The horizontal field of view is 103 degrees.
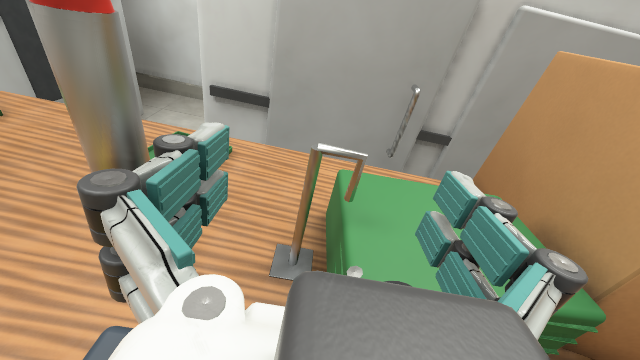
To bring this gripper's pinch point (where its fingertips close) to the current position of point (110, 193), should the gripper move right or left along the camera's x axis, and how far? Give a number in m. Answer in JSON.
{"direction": "left", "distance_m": 0.066}

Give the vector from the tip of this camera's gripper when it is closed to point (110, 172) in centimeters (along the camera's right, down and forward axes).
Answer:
(-7.1, -0.5, -7.2)

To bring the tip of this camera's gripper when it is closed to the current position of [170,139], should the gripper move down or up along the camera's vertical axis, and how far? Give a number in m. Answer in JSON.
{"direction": "up", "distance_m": 0.020}

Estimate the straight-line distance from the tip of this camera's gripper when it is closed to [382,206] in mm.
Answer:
229

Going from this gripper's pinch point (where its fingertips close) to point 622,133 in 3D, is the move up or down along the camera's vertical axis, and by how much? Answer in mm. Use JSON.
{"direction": "up", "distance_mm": 64}

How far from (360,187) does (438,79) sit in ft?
2.734

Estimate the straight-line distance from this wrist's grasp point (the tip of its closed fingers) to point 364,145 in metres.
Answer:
1.057

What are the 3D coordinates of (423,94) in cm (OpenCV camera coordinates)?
(41.9, -34.6, 103.1)

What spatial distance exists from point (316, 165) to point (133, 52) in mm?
3176

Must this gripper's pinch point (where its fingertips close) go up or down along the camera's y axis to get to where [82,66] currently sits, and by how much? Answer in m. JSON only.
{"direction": "up", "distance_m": 0.040}

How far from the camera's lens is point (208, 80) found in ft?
3.522

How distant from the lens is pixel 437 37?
3.005 ft

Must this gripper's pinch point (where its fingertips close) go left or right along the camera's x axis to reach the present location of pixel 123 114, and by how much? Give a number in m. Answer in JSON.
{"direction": "left", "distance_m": 0.082}

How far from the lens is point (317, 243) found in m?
0.426

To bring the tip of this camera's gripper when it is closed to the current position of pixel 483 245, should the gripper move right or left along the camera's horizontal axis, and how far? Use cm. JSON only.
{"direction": "right", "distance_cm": 6.1}

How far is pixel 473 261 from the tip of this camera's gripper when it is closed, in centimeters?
8.1

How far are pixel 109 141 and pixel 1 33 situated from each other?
183.3 centimetres

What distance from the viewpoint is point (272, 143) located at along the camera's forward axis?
1.196 meters

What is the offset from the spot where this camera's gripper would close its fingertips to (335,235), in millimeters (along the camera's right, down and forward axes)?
(15, 74, 205)

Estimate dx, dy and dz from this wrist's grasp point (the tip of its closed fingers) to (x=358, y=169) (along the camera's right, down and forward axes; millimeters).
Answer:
(35, -14, 129)
